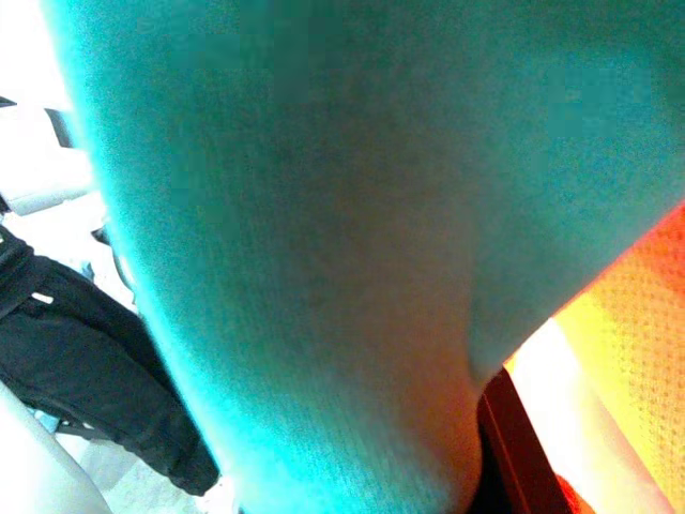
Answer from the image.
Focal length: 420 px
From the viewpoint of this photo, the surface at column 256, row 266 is 5.0 cm away.
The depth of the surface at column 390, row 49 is 4.7 cm.
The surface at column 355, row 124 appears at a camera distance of 4.8 cm.
